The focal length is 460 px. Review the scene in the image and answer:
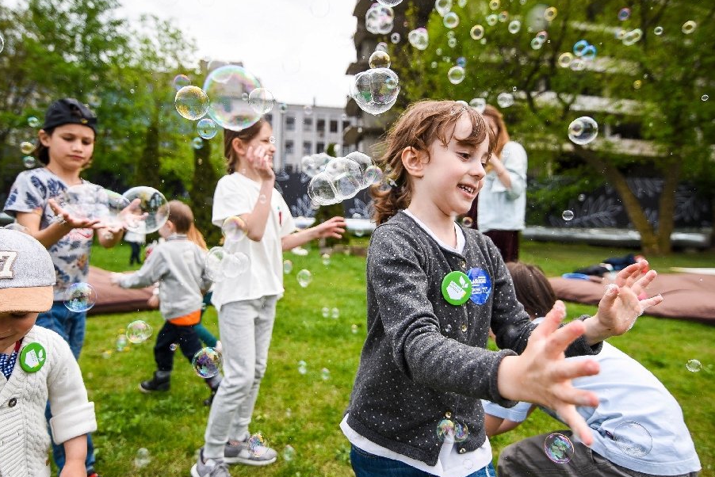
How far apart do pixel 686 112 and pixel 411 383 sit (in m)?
16.7

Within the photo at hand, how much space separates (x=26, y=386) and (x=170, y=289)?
2.48 metres

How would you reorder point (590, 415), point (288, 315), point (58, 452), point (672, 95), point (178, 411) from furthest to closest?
point (672, 95) → point (288, 315) → point (178, 411) → point (58, 452) → point (590, 415)

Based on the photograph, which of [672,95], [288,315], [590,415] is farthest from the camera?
[672,95]

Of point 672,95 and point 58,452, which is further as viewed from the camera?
point 672,95

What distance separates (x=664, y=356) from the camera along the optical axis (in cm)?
535

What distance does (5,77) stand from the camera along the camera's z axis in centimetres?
1918

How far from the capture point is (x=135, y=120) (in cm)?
2281

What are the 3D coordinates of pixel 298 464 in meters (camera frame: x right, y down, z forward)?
(-0.39, 1.48, 3.06)

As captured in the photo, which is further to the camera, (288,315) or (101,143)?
(101,143)

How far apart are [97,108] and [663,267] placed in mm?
23202

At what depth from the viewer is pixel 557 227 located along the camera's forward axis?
23218 millimetres

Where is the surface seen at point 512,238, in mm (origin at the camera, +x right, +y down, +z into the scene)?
(1587, -11, 4703)

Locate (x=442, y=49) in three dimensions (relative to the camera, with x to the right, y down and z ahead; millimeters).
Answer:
(3391, -7534, 17936)

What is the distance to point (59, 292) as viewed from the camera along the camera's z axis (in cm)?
258

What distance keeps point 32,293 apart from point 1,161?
75.7 ft

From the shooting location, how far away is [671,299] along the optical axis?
713cm

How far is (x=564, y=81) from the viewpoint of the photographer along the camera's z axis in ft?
54.0

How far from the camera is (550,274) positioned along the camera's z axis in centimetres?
909

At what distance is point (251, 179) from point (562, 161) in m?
22.9

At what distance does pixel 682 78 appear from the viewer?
13972mm

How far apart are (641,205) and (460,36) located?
13.4m

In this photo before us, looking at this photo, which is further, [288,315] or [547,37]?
[547,37]
